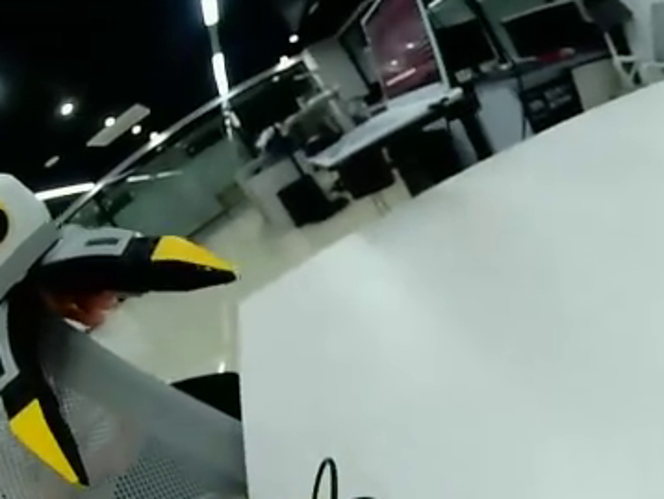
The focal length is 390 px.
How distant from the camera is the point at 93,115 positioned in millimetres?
3614

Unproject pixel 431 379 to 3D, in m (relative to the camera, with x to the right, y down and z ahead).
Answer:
(0.063, 0.080, 0.230)

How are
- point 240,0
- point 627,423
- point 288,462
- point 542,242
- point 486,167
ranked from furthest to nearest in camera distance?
point 240,0 → point 486,167 → point 542,242 → point 288,462 → point 627,423

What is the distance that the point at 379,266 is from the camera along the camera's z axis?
0.42 m

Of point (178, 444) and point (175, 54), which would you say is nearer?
point (178, 444)

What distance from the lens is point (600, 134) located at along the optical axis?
47.8cm

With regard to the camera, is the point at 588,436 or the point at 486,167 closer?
the point at 588,436

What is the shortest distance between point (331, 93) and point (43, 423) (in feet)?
13.89

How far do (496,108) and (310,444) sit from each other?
6.670 ft

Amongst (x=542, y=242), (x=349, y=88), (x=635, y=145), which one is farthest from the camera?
(x=349, y=88)

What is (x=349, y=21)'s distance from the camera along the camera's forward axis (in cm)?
435.8

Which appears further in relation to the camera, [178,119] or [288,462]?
[178,119]

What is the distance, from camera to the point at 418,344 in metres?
0.27

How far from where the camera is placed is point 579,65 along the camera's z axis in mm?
1692

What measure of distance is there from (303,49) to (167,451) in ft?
17.03

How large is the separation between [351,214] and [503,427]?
3.32 meters

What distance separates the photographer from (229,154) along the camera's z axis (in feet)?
15.61

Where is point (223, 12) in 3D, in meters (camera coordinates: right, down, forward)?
(-1.065, -2.473, 3.362)

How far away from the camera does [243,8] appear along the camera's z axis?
137.38 inches

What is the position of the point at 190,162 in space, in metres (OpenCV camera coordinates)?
(-1.803, -1.181, 4.769)

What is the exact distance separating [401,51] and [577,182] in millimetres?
452

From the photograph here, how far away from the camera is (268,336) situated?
1.303 ft

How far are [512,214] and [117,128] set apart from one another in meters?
4.94
